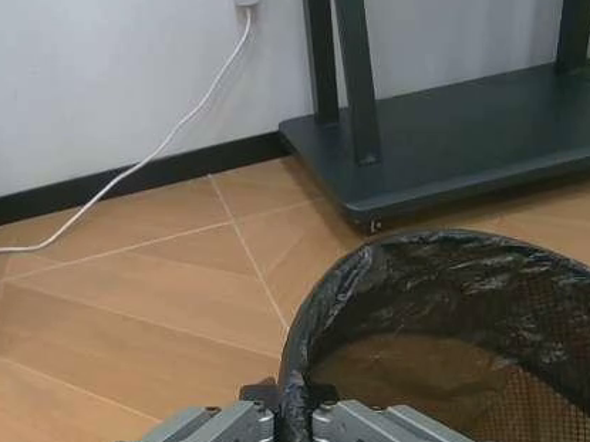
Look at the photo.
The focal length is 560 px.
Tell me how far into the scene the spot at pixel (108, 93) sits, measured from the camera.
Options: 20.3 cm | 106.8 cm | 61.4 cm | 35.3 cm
106.8 cm
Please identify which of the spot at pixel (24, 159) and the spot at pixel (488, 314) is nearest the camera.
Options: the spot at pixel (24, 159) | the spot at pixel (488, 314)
the spot at pixel (488, 314)
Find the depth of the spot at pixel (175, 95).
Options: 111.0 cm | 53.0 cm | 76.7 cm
111.0 cm
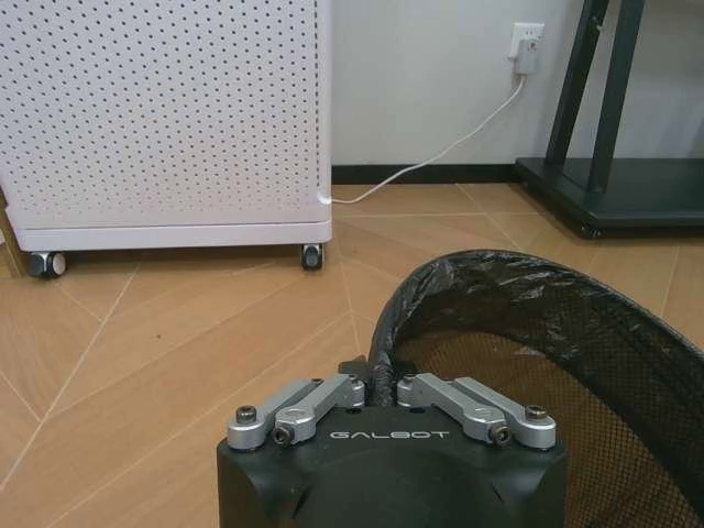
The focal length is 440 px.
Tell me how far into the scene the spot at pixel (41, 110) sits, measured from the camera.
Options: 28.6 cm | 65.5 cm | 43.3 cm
65.5 cm
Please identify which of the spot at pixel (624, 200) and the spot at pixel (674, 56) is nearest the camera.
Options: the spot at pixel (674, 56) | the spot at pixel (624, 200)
the spot at pixel (624, 200)
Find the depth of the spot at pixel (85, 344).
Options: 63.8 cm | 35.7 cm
63.8 cm
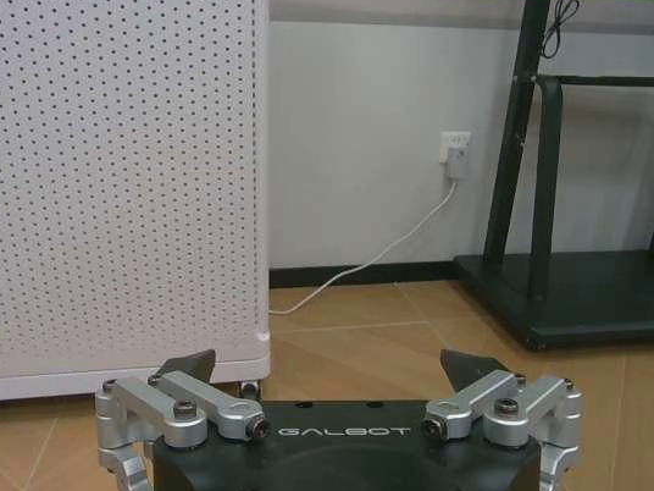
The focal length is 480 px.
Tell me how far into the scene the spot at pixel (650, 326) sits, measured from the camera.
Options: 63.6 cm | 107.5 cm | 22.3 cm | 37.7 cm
107.5 cm
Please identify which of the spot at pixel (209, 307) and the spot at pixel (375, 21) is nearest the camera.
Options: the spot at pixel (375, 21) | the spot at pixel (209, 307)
the spot at pixel (209, 307)
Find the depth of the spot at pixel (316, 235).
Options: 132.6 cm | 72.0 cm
132.6 cm
